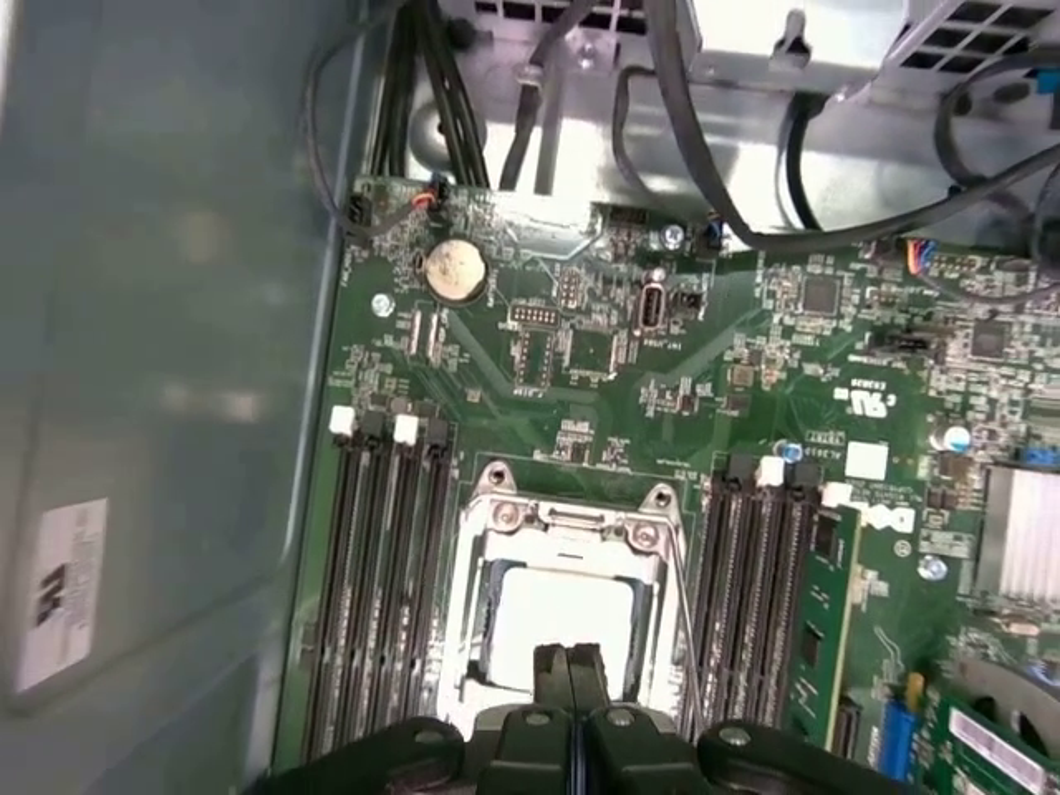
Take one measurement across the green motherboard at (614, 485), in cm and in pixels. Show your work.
Actual size ≈ 22.9 cm
Edges: (312, 476), (988, 498)
Size in pixels = √((988 - 312)² + (498 - 476)²) = 676 px
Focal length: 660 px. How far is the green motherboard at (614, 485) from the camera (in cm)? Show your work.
Depth = focal length × actual size / size in pixels = 660 × 22.9 / 676 = 22.4 cm
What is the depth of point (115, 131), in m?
0.106
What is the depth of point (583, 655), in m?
0.148
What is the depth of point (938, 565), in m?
0.217
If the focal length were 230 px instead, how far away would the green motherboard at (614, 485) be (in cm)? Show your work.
Depth = focal length × actual size / size in pixels = 230 × 22.9 / 676 = 7.8 cm
